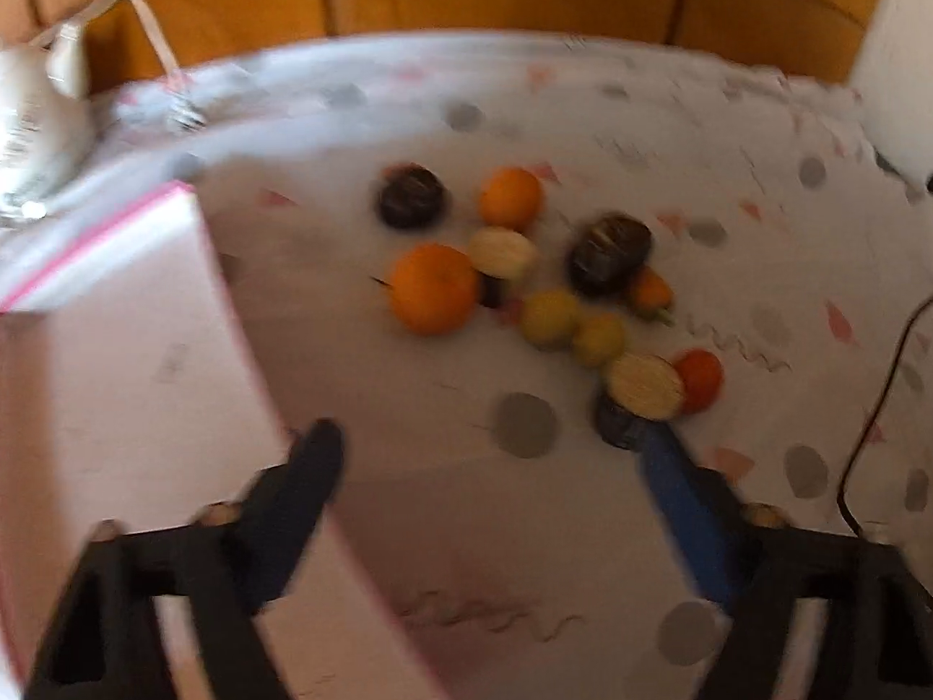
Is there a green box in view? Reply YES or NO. NO.
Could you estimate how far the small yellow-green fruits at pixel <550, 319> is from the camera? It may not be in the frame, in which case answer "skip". 199 millimetres.
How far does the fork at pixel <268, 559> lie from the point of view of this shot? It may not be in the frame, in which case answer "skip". skip
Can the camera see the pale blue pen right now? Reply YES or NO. NO.
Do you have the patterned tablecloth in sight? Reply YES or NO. YES.
